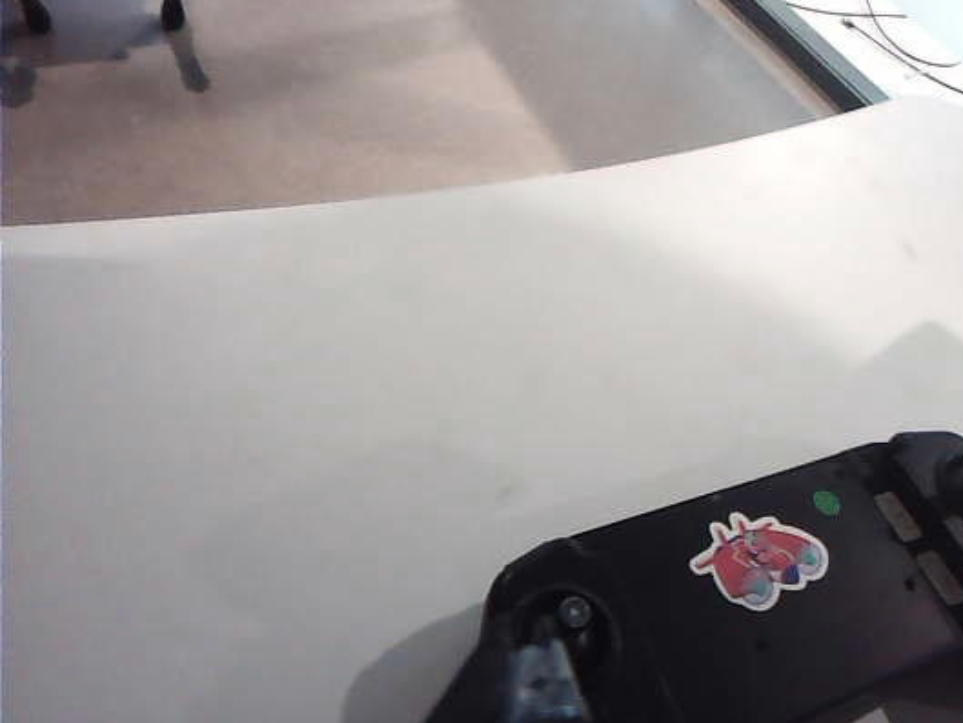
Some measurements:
how far ahead along the gripper direction is the joystick at (574,614)
Give it in cm.

11.3

